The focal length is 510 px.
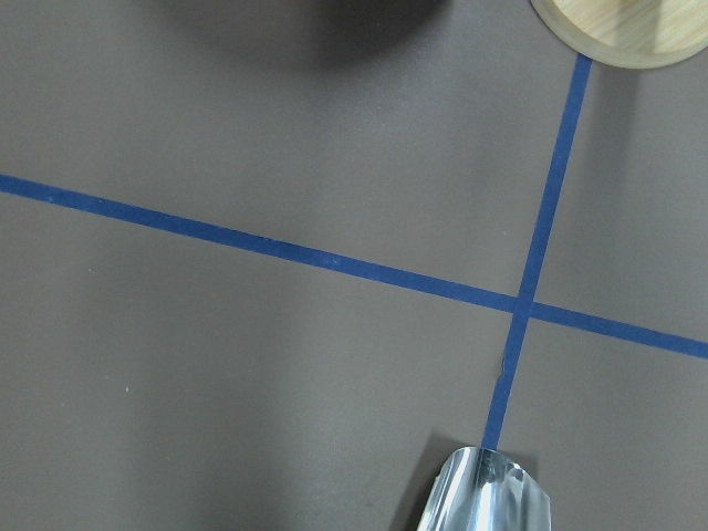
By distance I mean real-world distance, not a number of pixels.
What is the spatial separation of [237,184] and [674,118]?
0.272m

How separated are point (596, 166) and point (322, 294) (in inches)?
7.32

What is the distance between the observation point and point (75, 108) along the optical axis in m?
0.296

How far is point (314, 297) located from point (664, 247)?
0.219 metres

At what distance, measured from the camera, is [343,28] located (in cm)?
30.5

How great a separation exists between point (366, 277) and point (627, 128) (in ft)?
0.609

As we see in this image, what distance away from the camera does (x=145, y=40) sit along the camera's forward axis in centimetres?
29.8

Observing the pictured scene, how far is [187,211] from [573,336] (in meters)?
0.245

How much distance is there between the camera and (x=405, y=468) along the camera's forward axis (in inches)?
12.21

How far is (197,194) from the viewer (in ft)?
0.988

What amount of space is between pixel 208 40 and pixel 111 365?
19.9 centimetres

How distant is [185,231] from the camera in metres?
0.301

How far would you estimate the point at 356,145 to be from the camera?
1.004 feet

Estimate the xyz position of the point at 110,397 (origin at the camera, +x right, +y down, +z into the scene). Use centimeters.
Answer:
(-14.4, 7.9, 30.0)

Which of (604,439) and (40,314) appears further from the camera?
(604,439)

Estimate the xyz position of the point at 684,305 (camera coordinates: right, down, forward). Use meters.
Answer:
(0.206, 0.026, 0.319)

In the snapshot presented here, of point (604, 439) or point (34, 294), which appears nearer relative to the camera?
point (34, 294)

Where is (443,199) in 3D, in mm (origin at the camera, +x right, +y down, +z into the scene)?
(53, -39, 309)

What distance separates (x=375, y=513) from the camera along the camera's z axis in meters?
0.309

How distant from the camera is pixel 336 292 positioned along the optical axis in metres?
0.307
